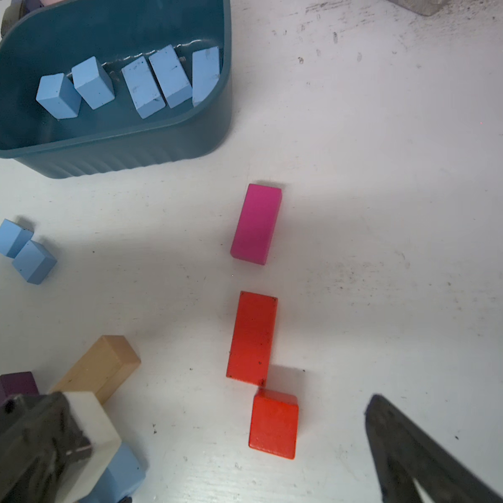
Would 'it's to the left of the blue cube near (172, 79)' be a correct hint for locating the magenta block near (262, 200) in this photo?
No.
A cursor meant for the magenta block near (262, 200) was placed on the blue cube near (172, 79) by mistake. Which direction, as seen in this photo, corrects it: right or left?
Right.
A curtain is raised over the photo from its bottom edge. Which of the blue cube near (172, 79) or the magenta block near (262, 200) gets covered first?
The magenta block.
